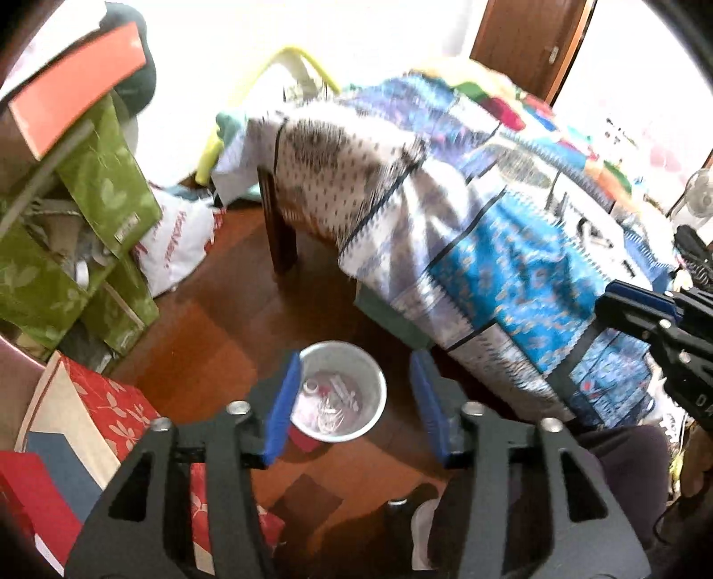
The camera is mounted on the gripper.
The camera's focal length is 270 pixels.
> How much distance separates the camera from the point at (291, 282) (m)? Just the number.
0.781
> How far is the point at (526, 174) from the point at (470, 142) (m)? Just the number.
0.130
> Which of the point at (217, 360) and the point at (385, 331) is at the greater distance from the camera?
point at (385, 331)
> Which one is more in the foreground, the point at (229, 124) or the point at (470, 142)?
point at (470, 142)
> So how far is the point at (436, 63) from the point at (385, 331) (m)? Just the number.
0.897
> How far does the camera sit from the point at (436, 63) (m)? Just the number.
0.661
> If I'm looking through this camera, how far away is the point at (526, 174) (m)? Just the number.
0.436
